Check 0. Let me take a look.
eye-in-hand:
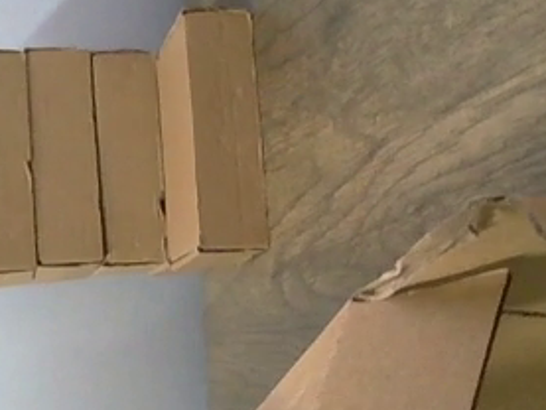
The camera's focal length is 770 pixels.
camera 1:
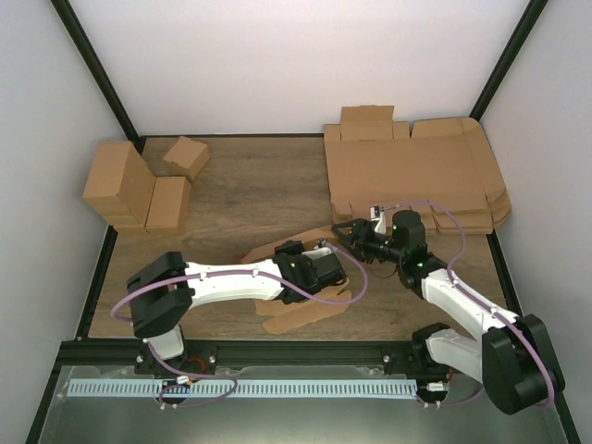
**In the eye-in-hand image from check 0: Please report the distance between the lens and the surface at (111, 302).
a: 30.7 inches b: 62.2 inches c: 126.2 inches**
a

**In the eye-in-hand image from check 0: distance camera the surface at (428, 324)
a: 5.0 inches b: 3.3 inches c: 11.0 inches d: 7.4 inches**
a

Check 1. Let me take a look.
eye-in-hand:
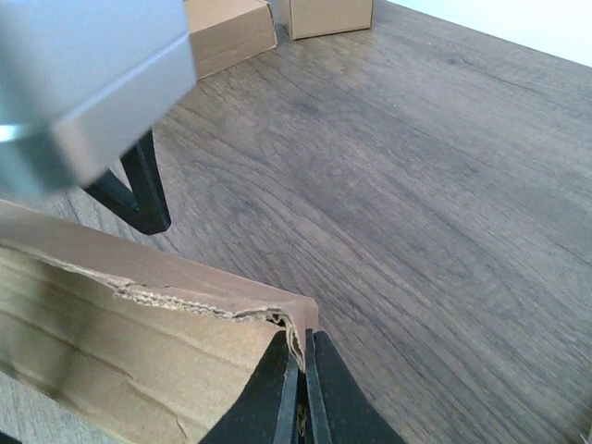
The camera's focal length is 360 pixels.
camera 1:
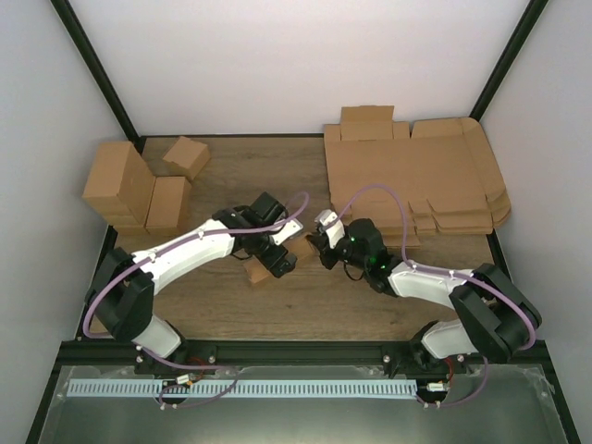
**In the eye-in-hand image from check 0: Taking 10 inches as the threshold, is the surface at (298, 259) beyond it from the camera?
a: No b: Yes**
b

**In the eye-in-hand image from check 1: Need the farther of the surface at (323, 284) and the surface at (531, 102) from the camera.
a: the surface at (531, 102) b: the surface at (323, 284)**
a

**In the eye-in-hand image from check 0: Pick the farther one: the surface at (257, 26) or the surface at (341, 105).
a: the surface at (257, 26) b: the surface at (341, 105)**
a

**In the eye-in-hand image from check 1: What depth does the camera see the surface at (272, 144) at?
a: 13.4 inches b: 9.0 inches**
a

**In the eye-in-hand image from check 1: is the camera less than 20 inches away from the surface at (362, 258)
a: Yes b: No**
a

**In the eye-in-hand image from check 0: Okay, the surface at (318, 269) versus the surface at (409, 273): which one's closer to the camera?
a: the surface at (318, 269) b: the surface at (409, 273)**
b

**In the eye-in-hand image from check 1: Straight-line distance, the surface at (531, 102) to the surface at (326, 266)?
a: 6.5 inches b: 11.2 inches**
b

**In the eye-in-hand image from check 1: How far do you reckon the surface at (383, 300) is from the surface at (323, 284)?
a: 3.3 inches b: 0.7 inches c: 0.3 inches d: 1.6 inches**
d

